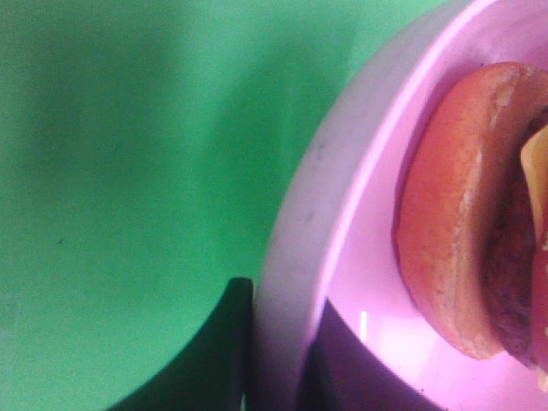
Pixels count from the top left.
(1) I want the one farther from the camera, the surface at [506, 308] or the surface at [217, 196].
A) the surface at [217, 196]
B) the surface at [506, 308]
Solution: A
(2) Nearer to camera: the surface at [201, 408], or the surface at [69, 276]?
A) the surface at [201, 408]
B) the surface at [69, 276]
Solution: A
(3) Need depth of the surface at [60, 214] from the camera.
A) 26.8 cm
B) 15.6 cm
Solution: B
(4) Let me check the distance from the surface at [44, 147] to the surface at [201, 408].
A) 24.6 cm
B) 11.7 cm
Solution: B
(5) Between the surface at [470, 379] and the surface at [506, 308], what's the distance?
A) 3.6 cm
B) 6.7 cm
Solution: B
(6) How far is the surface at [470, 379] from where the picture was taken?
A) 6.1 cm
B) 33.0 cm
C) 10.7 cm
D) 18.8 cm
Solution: D
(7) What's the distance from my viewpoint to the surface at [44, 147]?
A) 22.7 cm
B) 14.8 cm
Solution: B
